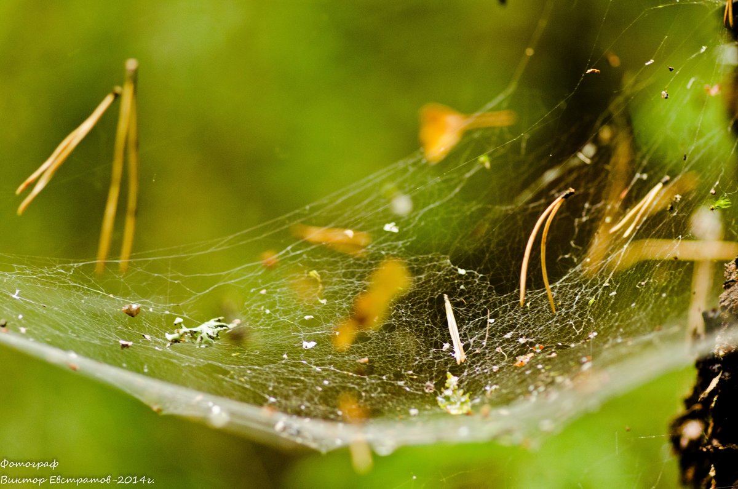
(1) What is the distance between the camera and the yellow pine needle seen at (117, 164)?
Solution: roughly 11.8 centimeters
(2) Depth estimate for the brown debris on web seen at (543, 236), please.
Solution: roughly 9.6 centimeters
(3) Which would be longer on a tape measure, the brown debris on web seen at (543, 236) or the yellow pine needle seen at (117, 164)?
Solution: the yellow pine needle
